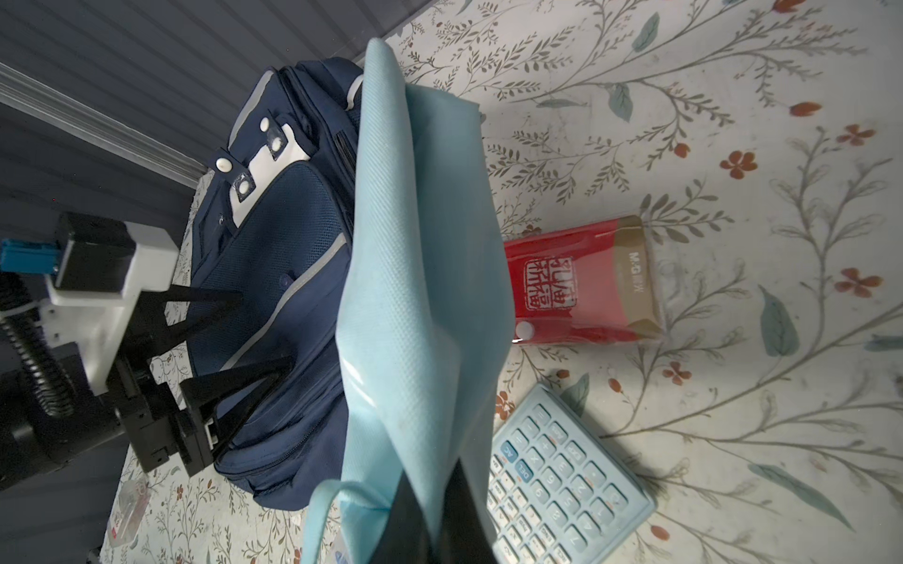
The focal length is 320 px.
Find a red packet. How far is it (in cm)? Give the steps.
Location: (581, 278)
Edge pixels: (577, 227), (589, 341)
Apparent span = √((589 − 577)² + (341 − 227)²) = 115 px
True span ≈ 7.5 cm
Depth = focal length × true span ÷ apparent span = 320 × 7.5 ÷ 115 = 20.9 cm
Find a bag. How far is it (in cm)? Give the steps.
Location: (271, 241)
Edge pixels: (262, 505), (281, 69)
Apparent span = √((281 − 262)² + (505 − 69)²) = 436 px
True span ≈ 42.8 cm
Depth = focal length × true span ÷ apparent span = 320 × 42.8 ÷ 436 = 31.4 cm
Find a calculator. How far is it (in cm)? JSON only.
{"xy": [569, 502], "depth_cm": 18.5}
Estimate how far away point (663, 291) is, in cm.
19.7
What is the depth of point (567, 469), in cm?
19.0
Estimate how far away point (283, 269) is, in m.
0.295
